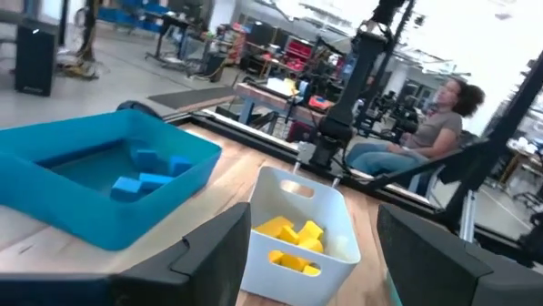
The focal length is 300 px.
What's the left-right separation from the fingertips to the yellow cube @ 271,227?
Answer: 0.042 m left
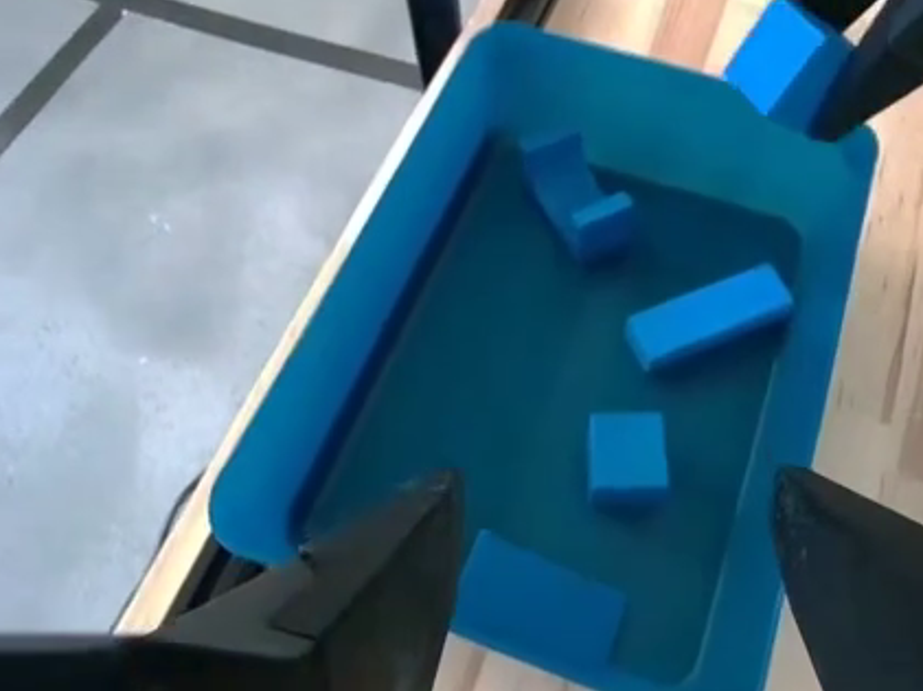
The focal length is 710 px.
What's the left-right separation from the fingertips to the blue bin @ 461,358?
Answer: 0.059 m left
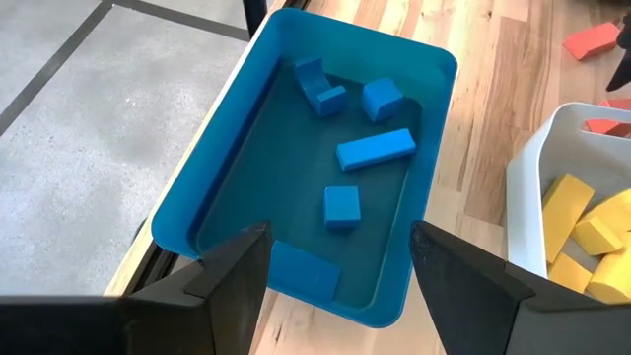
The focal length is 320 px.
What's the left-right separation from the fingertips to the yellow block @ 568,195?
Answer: 0.222 m right
